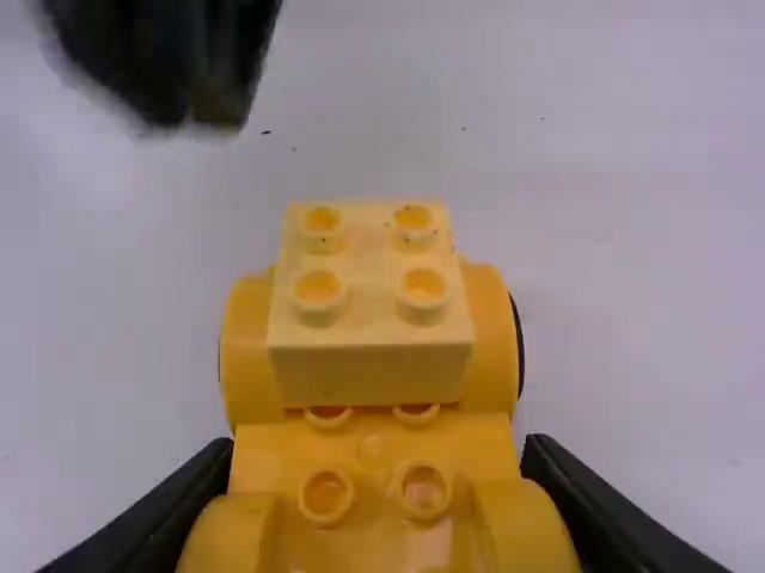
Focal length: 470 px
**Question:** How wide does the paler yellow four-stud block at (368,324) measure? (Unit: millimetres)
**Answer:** 33

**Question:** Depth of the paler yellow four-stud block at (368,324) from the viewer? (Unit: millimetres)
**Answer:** 76

